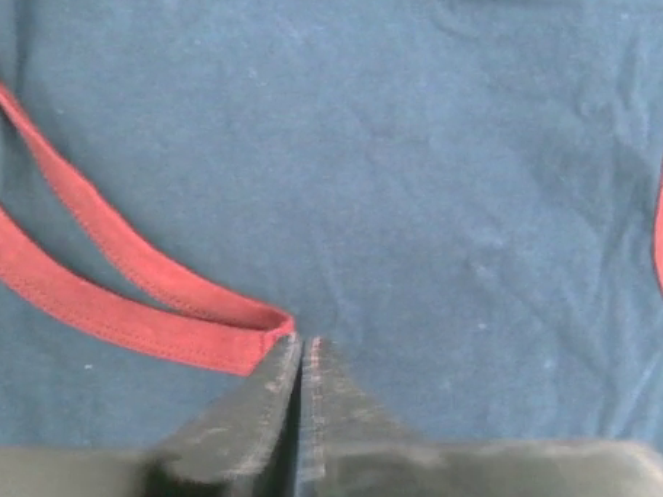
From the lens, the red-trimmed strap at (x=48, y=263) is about 8.1 inches away.
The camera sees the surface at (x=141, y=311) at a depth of 8.3 inches.
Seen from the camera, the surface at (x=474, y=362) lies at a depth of 9.5 inches.
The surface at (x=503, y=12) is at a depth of 9.8 inches.
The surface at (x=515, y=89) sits 9.8 inches from the camera.
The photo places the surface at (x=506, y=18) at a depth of 9.8 inches.
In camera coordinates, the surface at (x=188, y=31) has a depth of 8.7 inches.
